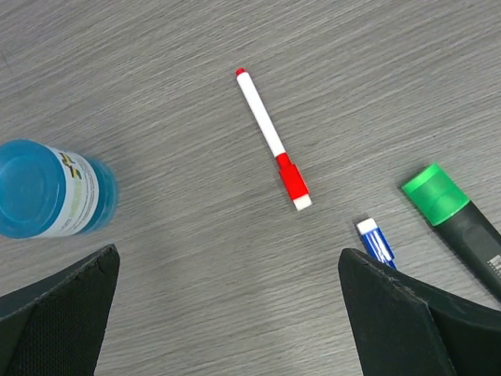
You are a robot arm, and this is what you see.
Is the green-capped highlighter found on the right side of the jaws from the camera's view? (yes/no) Yes.
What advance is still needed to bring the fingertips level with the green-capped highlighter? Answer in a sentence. I'd say 52 millimeters.
